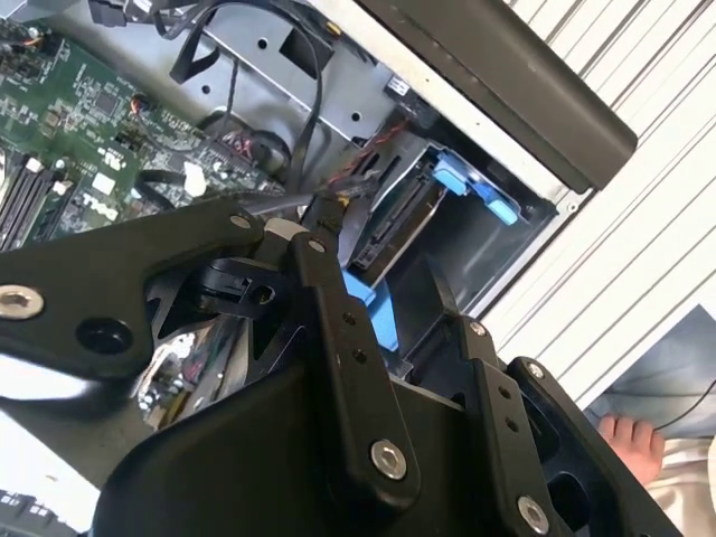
Prompt: Check whether the point at (235, 236) lies at a greater depth than the point at (461, 232).
A. No B. Yes
Response: A. No

Prompt: If you stretched a string from the point at (461, 232) straight to the point at (677, 373), how long would it be?
A. 2.390 meters B. 4.616 meters C. 0.641 meters D. 1.238 meters
Response: C. 0.641 meters

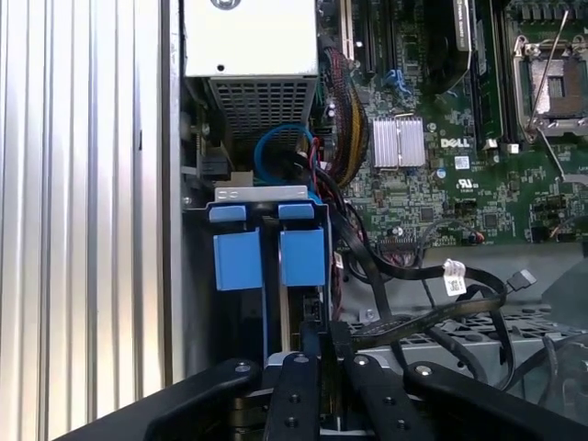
Prompt: Check whether the point at (294, 330) lies at a greater depth than the point at (404, 299).
A. No B. Yes
Response: A. No

Prompt: If you stretched a string from the point at (294, 330) straight to the point at (318, 305), how long would it be?
A. 0.017 meters B. 0.029 meters
Response: A. 0.017 meters

